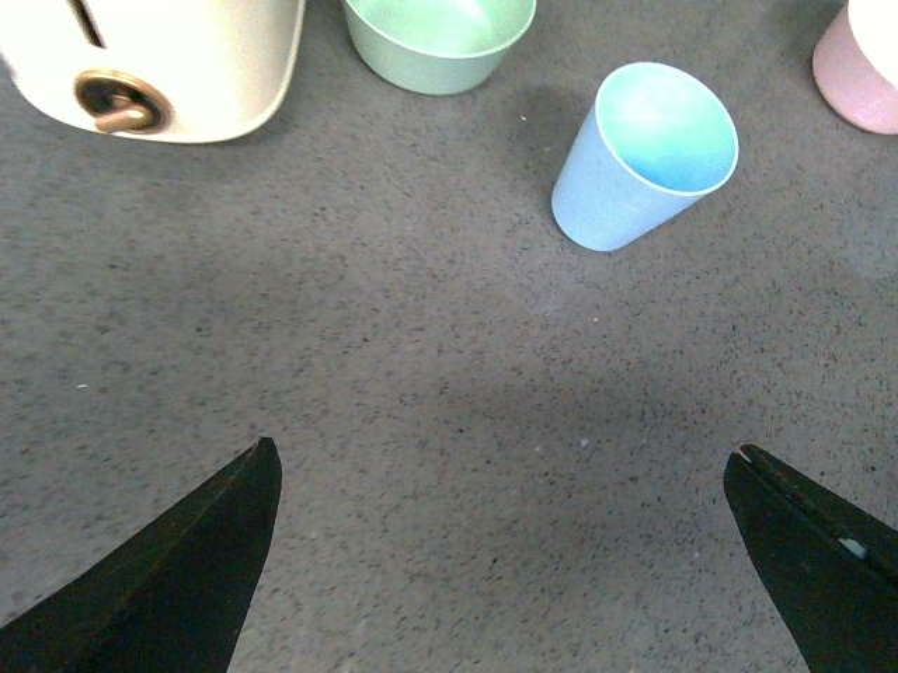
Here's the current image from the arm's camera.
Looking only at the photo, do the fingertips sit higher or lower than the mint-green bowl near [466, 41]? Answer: In the photo, the fingertips appear lower than the mint-green bowl near [466, 41].
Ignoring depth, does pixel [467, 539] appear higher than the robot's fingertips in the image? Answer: No.
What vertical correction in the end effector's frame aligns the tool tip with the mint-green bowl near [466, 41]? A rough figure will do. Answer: Shift 6 centimetres up.
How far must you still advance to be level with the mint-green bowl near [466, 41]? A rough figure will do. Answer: 34 centimetres ahead.
